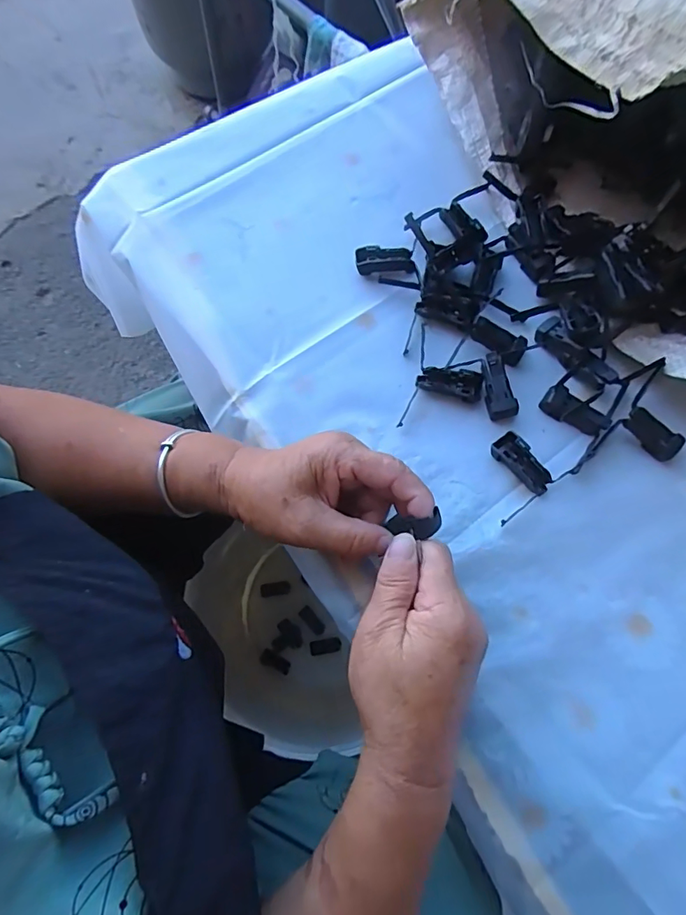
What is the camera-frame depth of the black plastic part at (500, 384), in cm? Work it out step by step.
Edges: (486, 354), (509, 419)
Real size across the view ≈ 5.1 cm
Apparent size = √((509 − 486)² + (419 − 354)²) = 69 px
Focal length ≈ 490 px
Depth = focal length × real size ÷ apparent size = 490 × 5.1 ÷ 69 = 36.2 cm
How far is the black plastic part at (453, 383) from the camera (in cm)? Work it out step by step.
Edges: (417, 376), (481, 392)
Real size across the view ≈ 5.0 cm
Apparent size = √((481 − 417)² + (392 − 376)²) = 66 px
Depth = focal length × real size ÷ apparent size = 490 × 5.0 ÷ 66 = 37.1 cm
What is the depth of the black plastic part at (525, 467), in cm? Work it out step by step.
Edges: (493, 442), (546, 491)
Real size across the view ≈ 5.2 cm
Apparent size = √((546 − 493)² + (491 − 442)²) = 72 px
Depth = focal length × real size ÷ apparent size = 490 × 5.2 ÷ 72 = 35.4 cm
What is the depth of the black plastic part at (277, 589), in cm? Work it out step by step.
Edges: (260, 591), (291, 586)
Real size across the view ≈ 5.2 cm
Apparent size = √((291 − 260)² + (591 − 586)²) = 31 px
Depth = focal length × real size ÷ apparent size = 490 × 5.2 ÷ 31 = 82.2 cm
